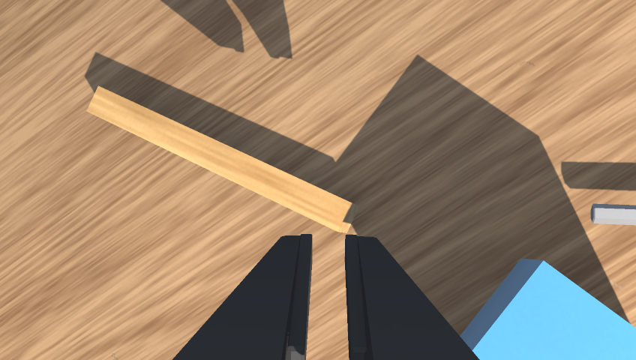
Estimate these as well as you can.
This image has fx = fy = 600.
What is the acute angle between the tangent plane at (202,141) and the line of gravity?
approximately 90°
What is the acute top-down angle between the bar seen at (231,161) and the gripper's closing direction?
approximately 25°
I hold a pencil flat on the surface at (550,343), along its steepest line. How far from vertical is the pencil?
approximately 90°
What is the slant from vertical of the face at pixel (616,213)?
approximately 90°
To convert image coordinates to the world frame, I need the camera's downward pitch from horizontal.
approximately 75°
